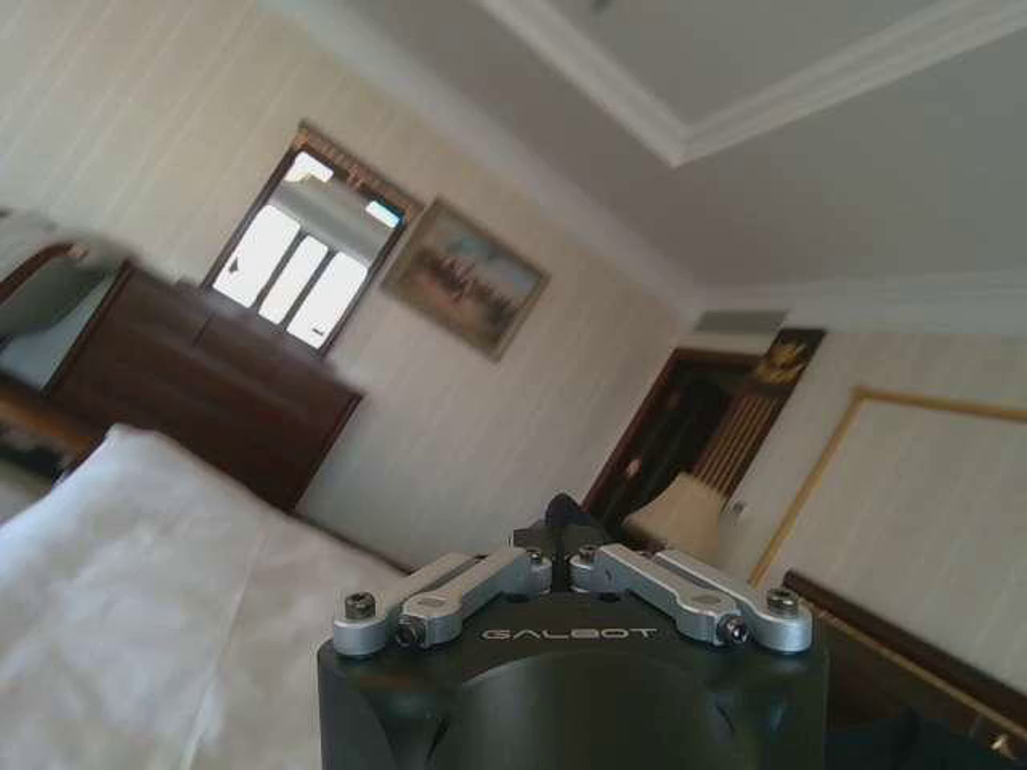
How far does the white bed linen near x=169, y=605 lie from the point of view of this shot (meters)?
Roughly 0.89 metres.

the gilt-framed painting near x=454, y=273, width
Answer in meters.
Roughly 0.79 metres.

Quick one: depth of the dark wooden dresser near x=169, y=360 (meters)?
Roughly 2.71 metres.

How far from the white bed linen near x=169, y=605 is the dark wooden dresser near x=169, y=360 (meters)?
Roughly 2.12 metres.

